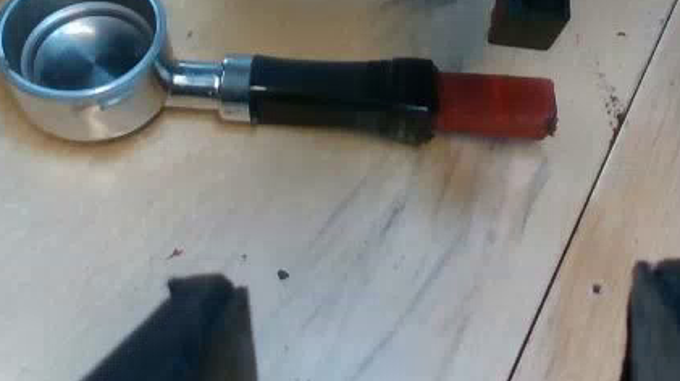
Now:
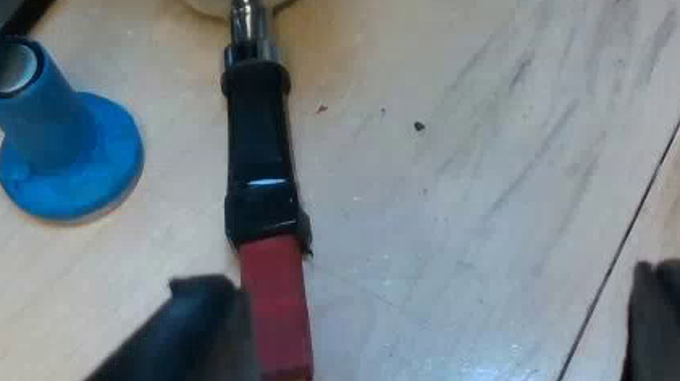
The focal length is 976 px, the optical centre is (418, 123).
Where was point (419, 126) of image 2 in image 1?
[282, 274]
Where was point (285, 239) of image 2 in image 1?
out of view
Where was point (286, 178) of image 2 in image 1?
hidden
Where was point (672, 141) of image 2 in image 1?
[546, 297]
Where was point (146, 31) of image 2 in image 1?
out of view
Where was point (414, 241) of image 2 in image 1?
out of view
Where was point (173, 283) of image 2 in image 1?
out of view
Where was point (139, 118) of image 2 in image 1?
out of view
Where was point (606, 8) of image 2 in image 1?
[480, 155]
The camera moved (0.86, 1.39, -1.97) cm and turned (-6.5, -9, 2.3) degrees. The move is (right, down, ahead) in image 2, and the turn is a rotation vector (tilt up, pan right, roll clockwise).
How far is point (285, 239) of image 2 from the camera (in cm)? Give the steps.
Same point in image 1: out of view, so can't triangulate
Depth ~ 33.3 cm
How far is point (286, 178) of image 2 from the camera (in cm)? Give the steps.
Same point in image 1: hidden, so can't triangulate
Depth ~ 34.5 cm
